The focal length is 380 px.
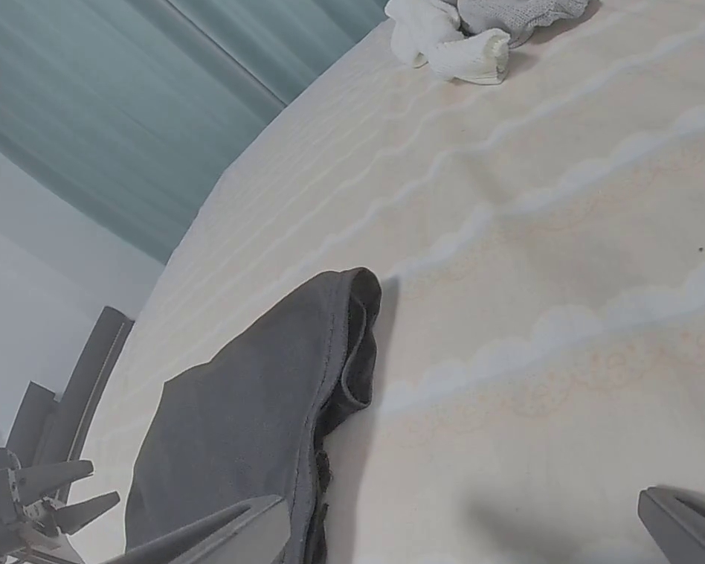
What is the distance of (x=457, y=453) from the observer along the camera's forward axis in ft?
0.41

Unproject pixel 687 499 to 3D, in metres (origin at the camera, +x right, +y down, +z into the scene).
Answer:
(0.077, 0.052, 0.060)

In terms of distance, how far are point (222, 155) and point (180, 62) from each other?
1.687 ft

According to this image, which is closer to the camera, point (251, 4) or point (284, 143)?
point (284, 143)

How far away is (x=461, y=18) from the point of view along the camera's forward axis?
30.7cm

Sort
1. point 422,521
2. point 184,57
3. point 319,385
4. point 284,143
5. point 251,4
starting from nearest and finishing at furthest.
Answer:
1. point 422,521
2. point 319,385
3. point 284,143
4. point 251,4
5. point 184,57

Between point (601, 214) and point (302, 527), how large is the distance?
7.00 inches

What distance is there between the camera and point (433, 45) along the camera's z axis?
30.7 centimetres

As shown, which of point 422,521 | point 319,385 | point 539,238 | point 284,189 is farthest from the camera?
point 284,189

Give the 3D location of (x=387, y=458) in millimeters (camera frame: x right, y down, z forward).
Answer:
(12, 72, 149)

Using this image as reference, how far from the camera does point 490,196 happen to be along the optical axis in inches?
7.50

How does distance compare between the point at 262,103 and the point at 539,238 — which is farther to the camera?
the point at 262,103

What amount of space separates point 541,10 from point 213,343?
43.5 cm

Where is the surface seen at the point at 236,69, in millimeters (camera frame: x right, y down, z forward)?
(-544, -928, 1624)

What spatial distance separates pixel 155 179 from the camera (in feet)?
7.20

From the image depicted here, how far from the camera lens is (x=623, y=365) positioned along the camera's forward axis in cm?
9.5

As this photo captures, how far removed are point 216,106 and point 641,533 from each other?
207.0 centimetres

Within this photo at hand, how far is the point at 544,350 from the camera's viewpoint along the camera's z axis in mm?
120

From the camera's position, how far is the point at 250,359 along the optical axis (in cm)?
24.6

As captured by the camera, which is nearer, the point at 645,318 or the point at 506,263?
the point at 645,318

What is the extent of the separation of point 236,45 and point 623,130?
70.73 inches

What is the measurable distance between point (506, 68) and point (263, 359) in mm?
274

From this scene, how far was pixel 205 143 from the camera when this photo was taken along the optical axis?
196.1 centimetres
